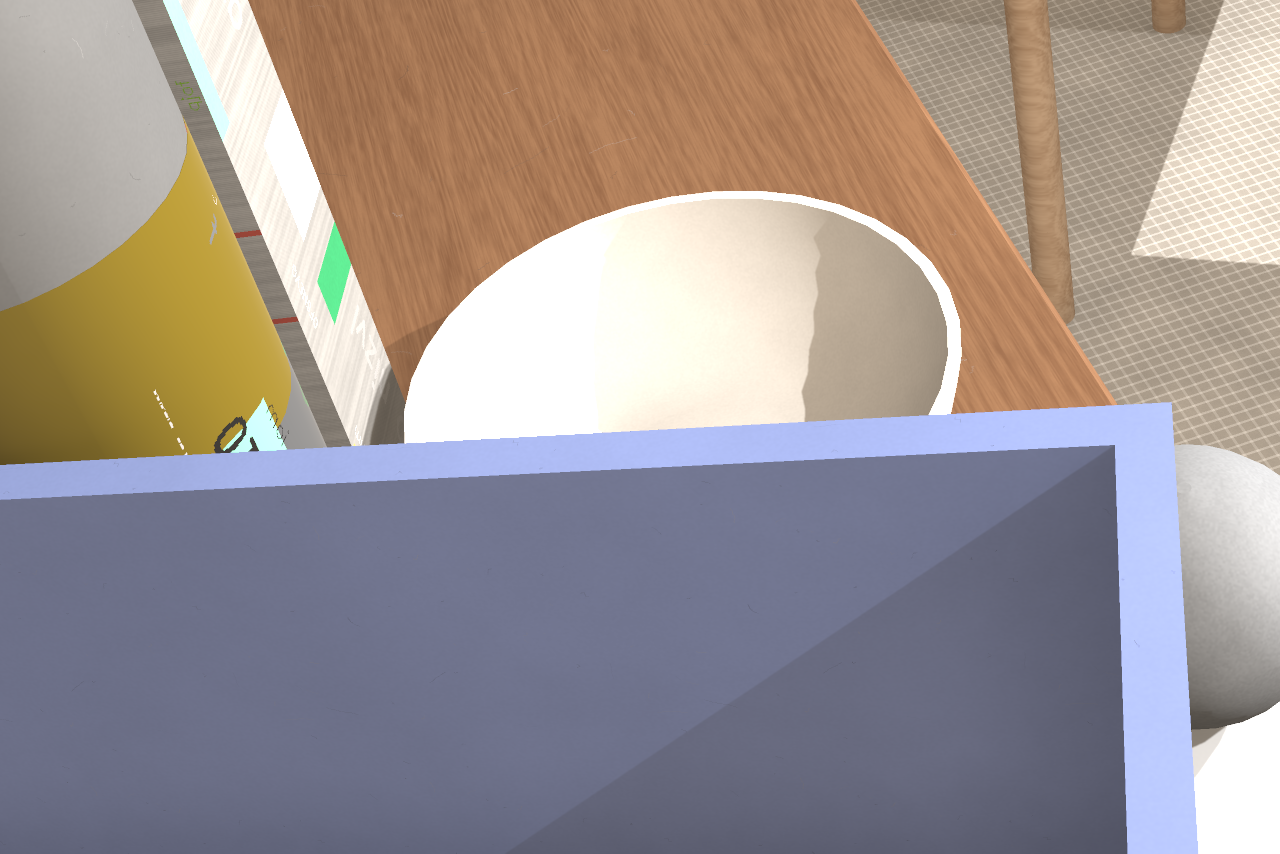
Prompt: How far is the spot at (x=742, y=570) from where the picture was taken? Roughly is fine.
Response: 0.35m.

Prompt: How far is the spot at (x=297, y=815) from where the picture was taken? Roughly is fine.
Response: 0.43m.

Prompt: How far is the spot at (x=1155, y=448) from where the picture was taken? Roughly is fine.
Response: 0.32m.

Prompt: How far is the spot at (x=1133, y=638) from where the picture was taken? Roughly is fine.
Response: 0.29m.

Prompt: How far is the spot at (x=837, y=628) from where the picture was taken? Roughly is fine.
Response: 0.36m.

